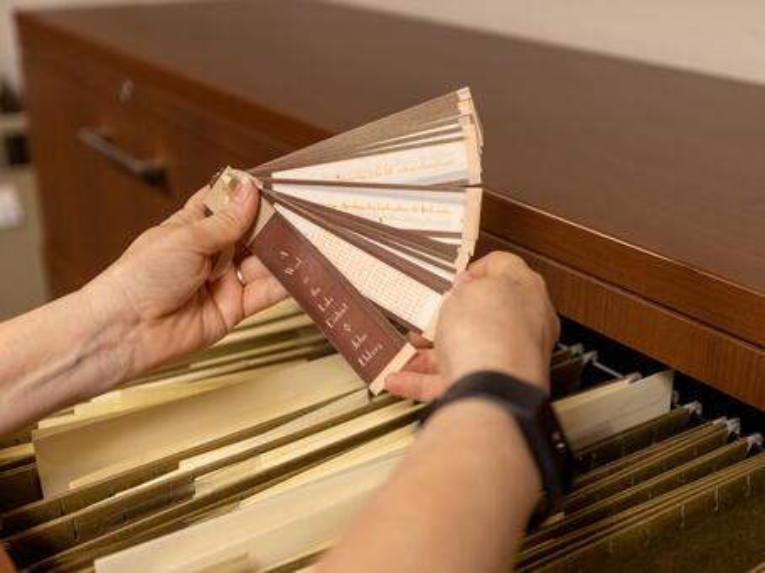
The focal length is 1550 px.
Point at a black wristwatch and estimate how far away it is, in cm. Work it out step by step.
Position in the image: (529, 425)
Edge pixels: (474, 373), (570, 487)
Span in pixels = √((570 - 474)² + (487 - 373)²) = 149 px
Physical span ≈ 6.5 cm
Distance = focal length × physical span / span in pixels = 1550 × 6.5 / 149 = 67.6 cm
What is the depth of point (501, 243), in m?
0.845
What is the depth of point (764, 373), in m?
0.735
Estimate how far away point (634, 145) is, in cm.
92.3
